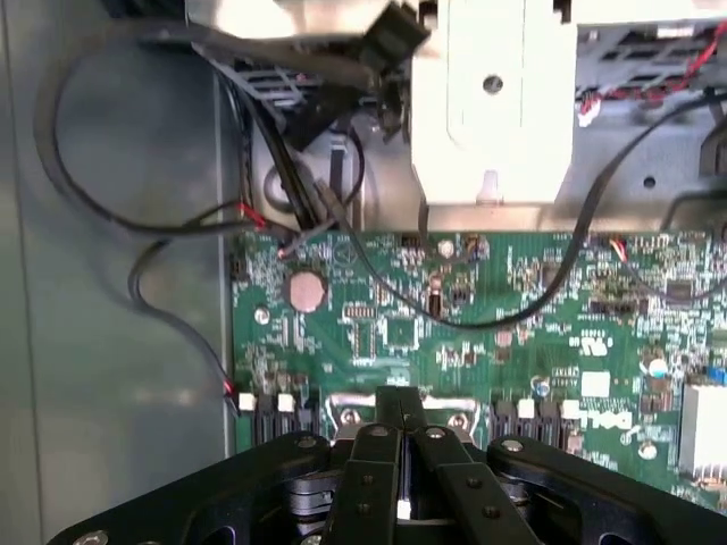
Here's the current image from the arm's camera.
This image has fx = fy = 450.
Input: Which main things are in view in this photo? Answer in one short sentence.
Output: A green circuit board, dark cables, a white metal bracket, grey metal panels and a black gripper are in view.
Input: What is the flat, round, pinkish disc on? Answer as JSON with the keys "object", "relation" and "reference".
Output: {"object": "round pinkish disc", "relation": "on", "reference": "green circuit board"}
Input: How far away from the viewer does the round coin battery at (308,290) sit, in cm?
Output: About 22.9 cm.
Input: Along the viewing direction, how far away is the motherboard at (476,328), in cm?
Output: About 21.2 cm.
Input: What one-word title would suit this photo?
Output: Electronics
